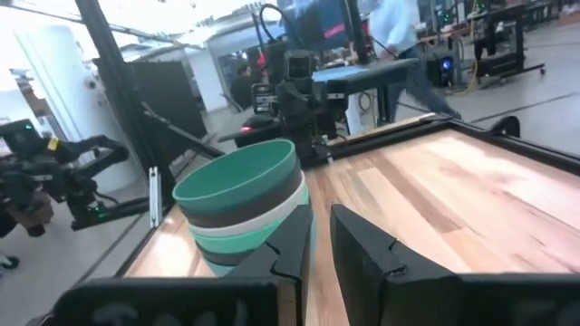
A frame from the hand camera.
1. Distance the end effector must still advance to draw level with the teal bowl @ <220, 182>? (in cm)
27.0 centimeters
2. is the teal bowl @ <220, 182> left of the jaws
yes
